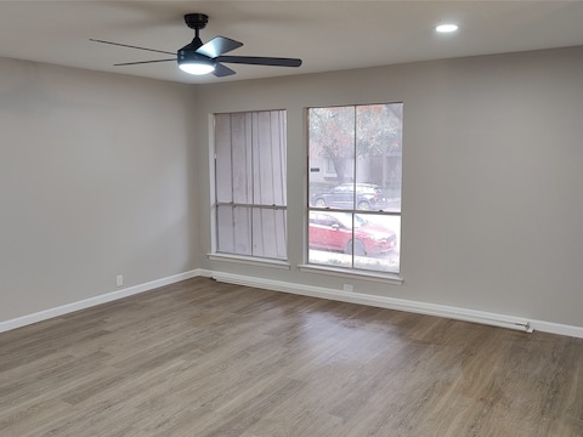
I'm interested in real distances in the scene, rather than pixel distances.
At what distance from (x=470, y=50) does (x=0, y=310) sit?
16.3 feet

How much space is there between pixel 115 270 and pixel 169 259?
82 cm

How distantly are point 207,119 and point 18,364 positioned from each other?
3750mm

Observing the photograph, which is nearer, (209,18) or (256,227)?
(209,18)

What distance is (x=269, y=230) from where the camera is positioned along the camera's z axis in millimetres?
6346

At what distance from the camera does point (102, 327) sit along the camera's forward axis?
4819 millimetres

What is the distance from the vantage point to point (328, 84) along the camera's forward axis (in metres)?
5.51

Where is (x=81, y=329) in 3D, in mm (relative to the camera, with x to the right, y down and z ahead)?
(-2025, 1073, 4747)

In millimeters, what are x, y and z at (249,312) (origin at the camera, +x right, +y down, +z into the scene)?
(-449, 1006, 5263)

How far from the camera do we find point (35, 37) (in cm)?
378

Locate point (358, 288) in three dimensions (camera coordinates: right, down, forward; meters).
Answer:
(0.76, 0.79, 5.60)

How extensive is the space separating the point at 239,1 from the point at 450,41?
1.94 m

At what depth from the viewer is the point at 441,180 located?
4.98 metres

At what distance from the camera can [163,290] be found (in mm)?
6109

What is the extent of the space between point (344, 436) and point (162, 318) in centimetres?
272

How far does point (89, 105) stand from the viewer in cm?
531

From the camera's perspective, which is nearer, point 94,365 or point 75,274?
point 94,365

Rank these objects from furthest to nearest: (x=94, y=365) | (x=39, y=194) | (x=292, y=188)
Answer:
1. (x=292, y=188)
2. (x=39, y=194)
3. (x=94, y=365)

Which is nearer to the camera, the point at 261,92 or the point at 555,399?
the point at 555,399

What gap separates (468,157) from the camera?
4.83 m

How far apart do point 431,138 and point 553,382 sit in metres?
2.49

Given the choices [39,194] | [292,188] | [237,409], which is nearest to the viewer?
[237,409]

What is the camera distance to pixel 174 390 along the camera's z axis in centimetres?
353
